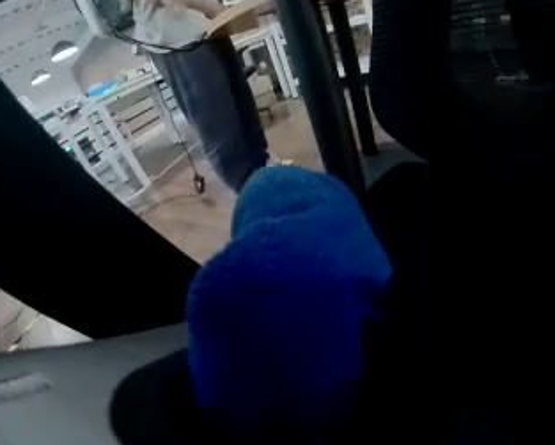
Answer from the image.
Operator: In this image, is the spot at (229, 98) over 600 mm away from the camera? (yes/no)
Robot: yes
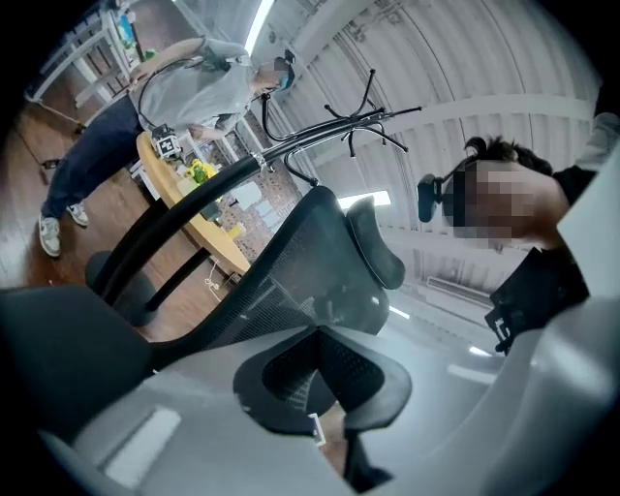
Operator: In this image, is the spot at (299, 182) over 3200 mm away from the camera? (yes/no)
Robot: no
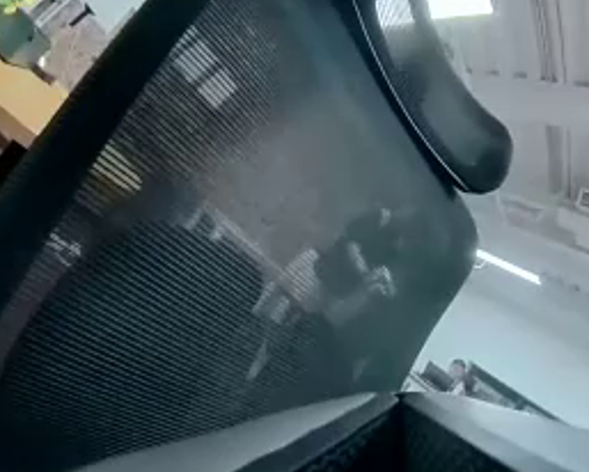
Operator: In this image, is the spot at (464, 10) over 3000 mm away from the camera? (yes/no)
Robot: no
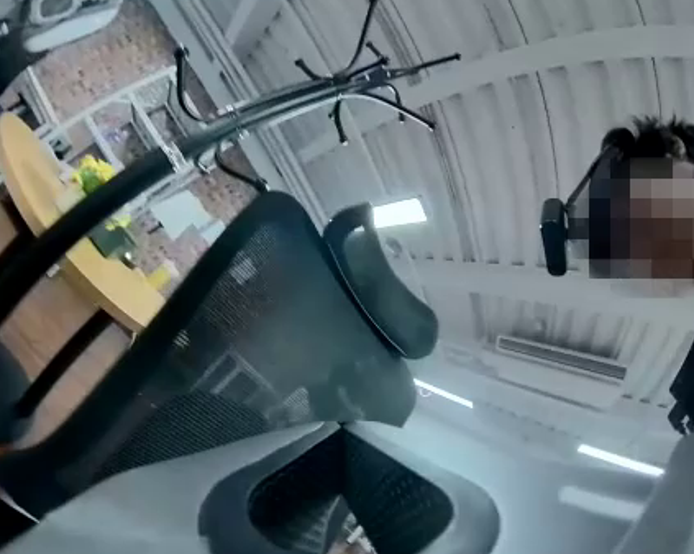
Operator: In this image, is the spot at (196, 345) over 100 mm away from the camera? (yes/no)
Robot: yes
